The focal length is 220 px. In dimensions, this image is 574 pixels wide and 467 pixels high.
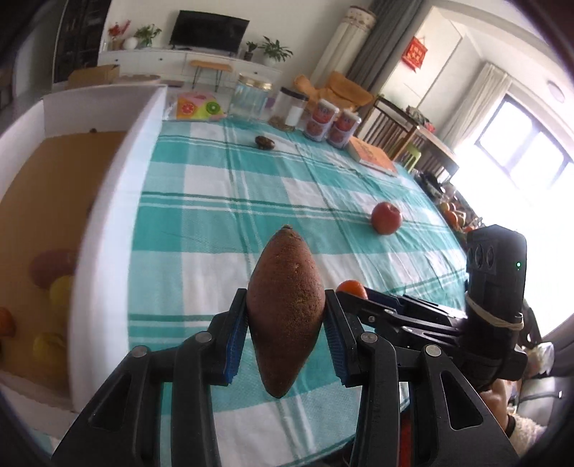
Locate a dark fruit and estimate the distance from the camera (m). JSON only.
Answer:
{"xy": [265, 142], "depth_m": 0.437}

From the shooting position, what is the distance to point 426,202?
723 mm

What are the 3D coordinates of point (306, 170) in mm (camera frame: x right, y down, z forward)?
(49, -146, 464)

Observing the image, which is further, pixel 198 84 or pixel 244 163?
pixel 198 84

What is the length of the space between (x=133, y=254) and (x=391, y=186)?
69.1 centimetres

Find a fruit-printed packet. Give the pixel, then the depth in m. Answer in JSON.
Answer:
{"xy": [197, 106], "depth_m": 0.414}

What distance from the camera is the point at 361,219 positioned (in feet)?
1.417

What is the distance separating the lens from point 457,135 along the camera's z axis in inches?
89.95

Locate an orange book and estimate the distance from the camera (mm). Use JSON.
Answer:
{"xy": [375, 156], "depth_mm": 681}

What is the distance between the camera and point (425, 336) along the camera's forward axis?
109mm

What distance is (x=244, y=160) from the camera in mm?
401

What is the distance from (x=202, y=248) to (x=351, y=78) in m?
2.892

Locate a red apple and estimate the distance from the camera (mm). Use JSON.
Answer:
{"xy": [385, 217], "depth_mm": 398}

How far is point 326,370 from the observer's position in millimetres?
215

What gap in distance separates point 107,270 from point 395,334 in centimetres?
20.1

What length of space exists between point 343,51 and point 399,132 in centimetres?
125.1

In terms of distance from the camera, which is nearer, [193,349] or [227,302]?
[193,349]

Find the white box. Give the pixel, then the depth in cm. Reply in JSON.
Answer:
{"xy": [118, 201], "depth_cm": 14.7}

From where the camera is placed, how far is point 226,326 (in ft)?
0.279

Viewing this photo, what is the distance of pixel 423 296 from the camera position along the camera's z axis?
365 millimetres

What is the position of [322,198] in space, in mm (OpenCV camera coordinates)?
(74, -77, 419)

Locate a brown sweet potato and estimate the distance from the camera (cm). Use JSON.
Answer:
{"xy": [285, 309], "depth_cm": 9.2}
